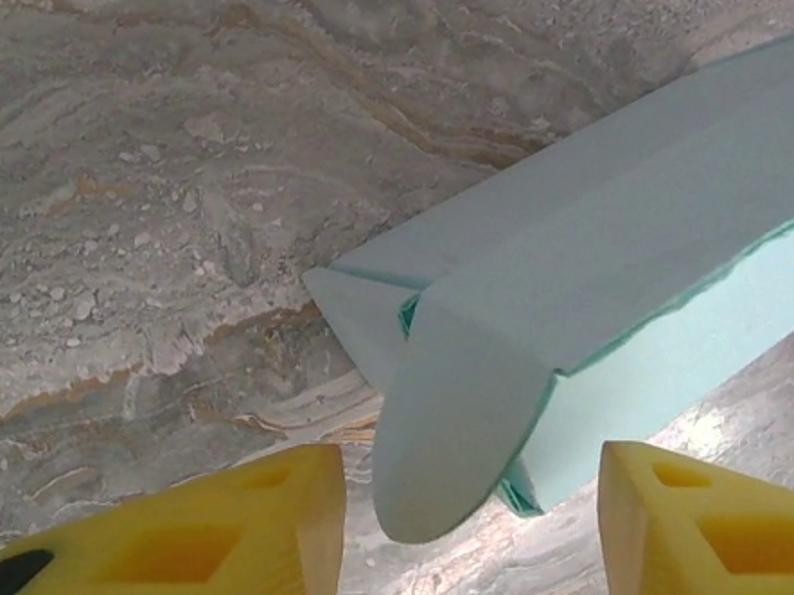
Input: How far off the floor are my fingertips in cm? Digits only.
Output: 11.8
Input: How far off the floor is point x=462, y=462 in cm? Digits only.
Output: 12.6
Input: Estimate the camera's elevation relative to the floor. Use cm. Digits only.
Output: 20.8
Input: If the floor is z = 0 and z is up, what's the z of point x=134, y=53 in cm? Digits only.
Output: 0.0
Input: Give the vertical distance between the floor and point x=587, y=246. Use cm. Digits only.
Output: 11.8
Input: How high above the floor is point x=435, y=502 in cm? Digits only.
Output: 12.3
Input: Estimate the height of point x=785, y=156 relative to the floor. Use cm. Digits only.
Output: 12.4
